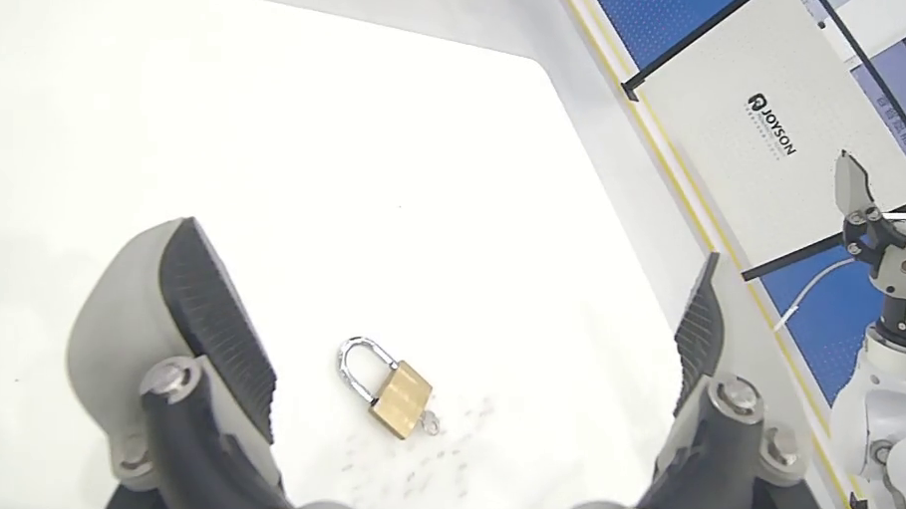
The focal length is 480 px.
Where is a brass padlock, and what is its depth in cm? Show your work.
Position in the image: (401, 399)
Edges: (344, 342), (436, 434)
Apparent size = sqrt((436 - 344)^2 + (434 - 342)^2) = 130 px
Physical size ≈ 9.8 cm
Distance = focal length * physical size / apparent size = 480 * 9.8 / 130 = 36.2 cm
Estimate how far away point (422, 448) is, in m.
0.34
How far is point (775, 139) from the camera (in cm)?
247.7
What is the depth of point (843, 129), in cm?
227.8
